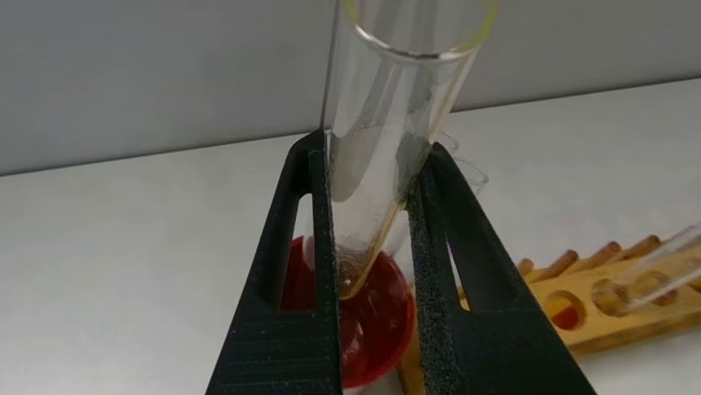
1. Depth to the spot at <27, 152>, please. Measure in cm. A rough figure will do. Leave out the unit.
38
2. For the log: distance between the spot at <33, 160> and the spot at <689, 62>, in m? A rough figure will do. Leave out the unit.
0.59
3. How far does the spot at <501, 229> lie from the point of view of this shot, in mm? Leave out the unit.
418
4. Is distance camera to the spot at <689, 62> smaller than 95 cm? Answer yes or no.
Yes
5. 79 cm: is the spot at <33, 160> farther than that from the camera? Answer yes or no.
No
